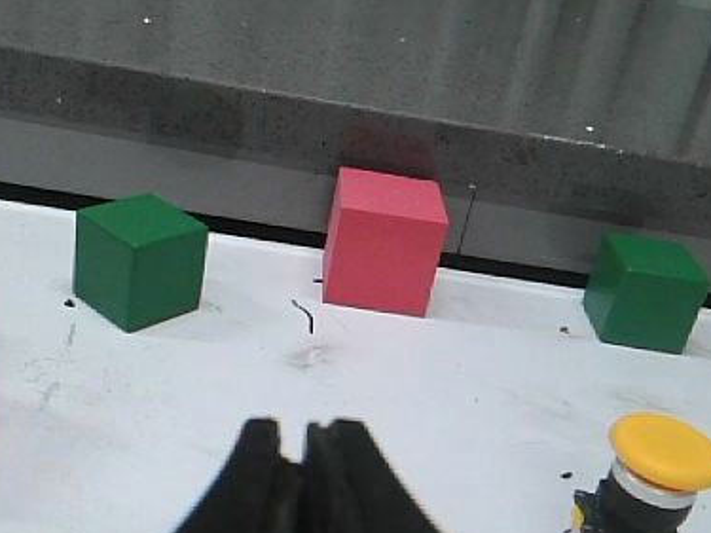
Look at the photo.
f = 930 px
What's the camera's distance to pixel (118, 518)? 34.5 centimetres
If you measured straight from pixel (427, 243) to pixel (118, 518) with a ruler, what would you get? 23.2 centimetres
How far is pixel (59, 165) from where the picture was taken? 56.4 centimetres
